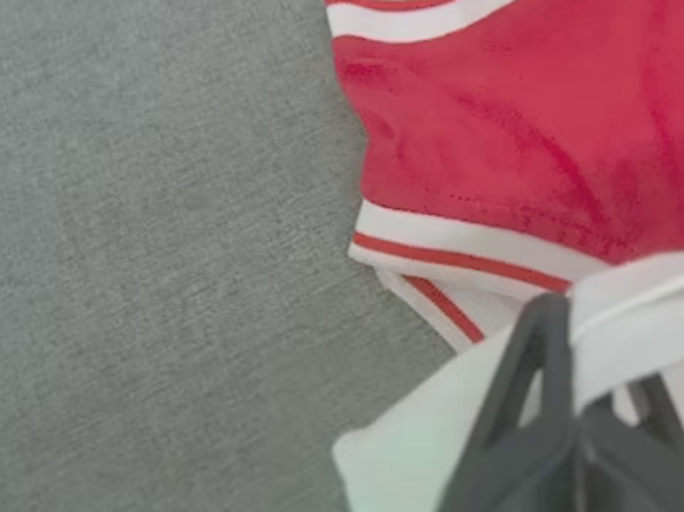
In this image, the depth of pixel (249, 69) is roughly 10.4in.
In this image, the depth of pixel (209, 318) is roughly 9.7in.
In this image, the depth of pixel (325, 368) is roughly 9.0in.
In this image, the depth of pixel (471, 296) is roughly 8.5in.
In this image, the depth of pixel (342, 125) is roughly 9.8in.
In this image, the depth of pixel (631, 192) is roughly 8.0in.
